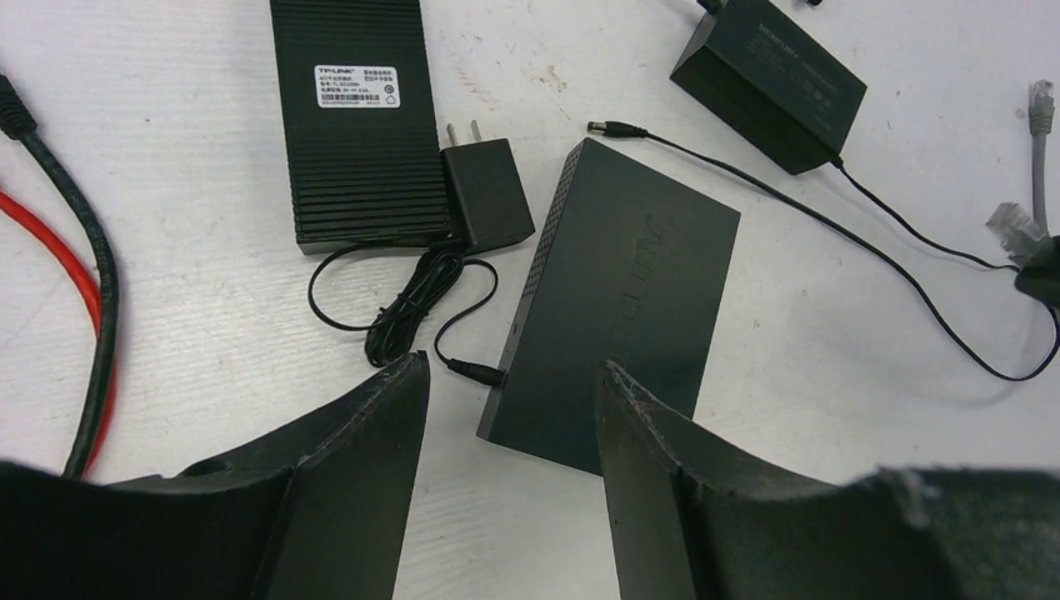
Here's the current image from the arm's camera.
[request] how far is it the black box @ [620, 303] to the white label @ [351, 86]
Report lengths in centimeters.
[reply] About 16.1 cm
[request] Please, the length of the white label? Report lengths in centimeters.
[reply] About 3.5 cm
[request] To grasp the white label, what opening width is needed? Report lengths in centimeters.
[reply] About 2.0 cm
